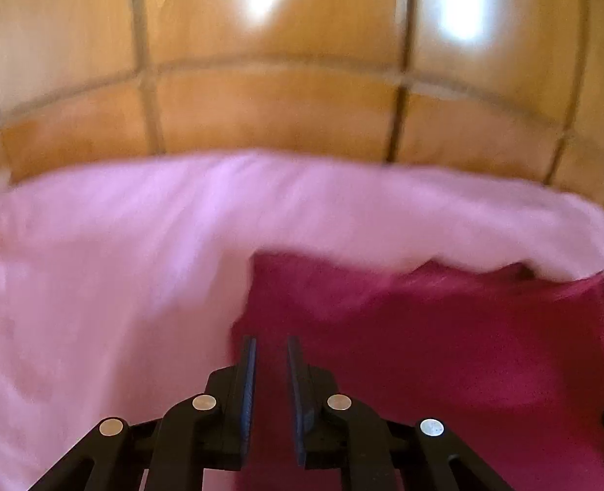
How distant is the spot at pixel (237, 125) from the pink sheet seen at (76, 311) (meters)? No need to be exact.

0.35 meters

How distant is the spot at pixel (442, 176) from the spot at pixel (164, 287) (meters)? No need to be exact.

0.39 meters

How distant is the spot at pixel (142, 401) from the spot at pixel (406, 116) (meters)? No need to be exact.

0.49 meters

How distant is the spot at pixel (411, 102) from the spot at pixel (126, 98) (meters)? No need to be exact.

0.44 meters

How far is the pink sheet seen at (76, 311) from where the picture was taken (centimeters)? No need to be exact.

19 centimeters

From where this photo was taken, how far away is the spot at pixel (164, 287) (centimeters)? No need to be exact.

22 centimeters

